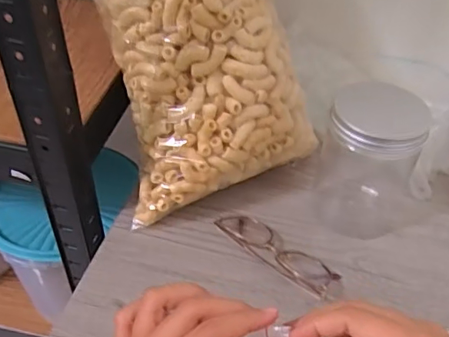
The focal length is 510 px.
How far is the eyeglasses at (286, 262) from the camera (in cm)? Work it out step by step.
Opposite edges: (222, 215), (341, 294)
Physical size ≈ 13.9 cm
Size in the image = √((341 - 222)² + (294 - 215)²) = 143 px
Distance = focal length · physical size / size in the image = 510 · 13.9 / 143 = 49.6 cm
